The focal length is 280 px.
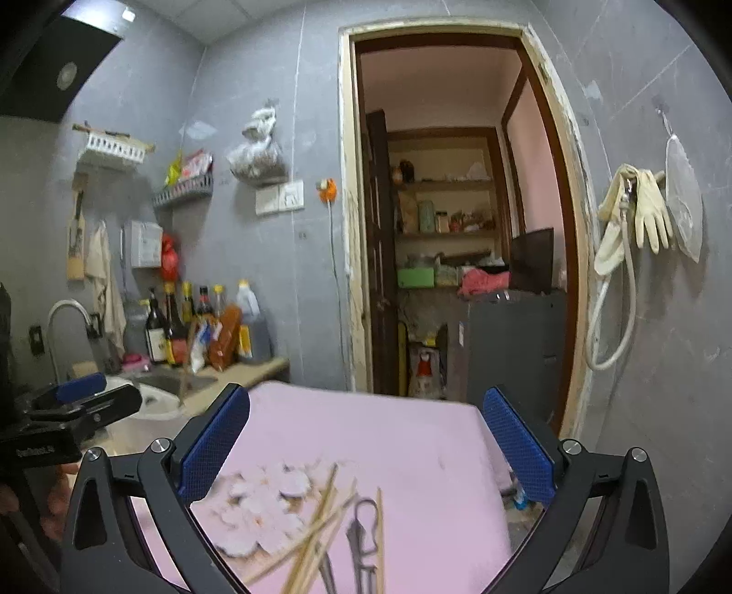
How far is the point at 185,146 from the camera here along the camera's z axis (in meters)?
0.89

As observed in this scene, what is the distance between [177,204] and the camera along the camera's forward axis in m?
0.87

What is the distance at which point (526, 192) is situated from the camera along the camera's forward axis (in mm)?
1420

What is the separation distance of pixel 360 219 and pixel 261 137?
0.42 m

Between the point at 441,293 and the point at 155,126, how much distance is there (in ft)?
6.57

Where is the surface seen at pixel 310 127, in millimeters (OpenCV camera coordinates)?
(-169, -570, 763)

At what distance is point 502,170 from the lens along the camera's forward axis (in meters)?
1.67

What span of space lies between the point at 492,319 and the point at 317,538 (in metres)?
1.02

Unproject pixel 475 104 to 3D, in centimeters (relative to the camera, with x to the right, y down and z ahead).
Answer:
(87.2, -156.2, 165.3)

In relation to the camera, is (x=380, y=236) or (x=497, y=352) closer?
(x=497, y=352)

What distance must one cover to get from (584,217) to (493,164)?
4.458 feet

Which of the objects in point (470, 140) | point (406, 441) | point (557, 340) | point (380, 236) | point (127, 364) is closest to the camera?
point (406, 441)

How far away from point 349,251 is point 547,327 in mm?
887

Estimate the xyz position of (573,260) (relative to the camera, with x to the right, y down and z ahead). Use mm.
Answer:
(662, -142, 697)

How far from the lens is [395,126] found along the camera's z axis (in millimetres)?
1838

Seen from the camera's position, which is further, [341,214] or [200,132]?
[200,132]

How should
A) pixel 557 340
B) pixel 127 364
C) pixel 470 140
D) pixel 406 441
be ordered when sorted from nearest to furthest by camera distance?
pixel 406 441
pixel 127 364
pixel 557 340
pixel 470 140

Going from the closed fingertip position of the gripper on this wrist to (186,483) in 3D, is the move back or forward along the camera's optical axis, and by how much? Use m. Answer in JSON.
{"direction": "back", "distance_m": 0.074}

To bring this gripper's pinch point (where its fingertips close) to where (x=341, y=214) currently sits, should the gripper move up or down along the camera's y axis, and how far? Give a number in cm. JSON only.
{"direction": "up", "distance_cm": 29.7}

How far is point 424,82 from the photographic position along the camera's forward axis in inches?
60.85

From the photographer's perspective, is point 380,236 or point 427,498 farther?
point 380,236

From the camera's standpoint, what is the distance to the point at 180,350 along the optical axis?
73.5cm

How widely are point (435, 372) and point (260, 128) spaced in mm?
1589

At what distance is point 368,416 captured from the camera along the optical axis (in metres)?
0.47

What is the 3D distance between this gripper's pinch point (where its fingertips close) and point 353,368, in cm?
71.4

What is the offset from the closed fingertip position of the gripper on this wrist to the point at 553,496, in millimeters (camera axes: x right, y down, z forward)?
(50, 15, -80)

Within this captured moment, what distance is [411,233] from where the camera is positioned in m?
1.95
